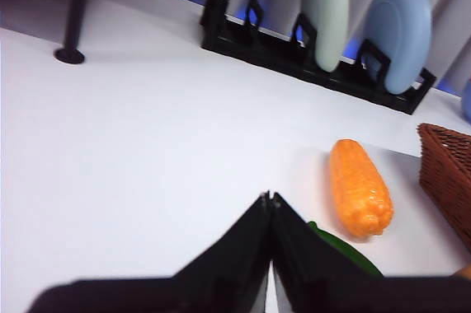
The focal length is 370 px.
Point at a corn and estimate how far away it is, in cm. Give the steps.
Pixel: (360, 189)
Endpoints: (331, 195), (383, 180)
Size in the image = √((383 − 331)² + (195 − 180)²) = 54 px
Actual size ≈ 4.8 cm
Depth = focal length × actual size ÷ size in the image = 370 × 4.8 ÷ 54 = 32.9 cm
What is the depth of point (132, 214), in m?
0.26
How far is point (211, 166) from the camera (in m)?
0.34
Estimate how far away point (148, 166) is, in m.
0.30
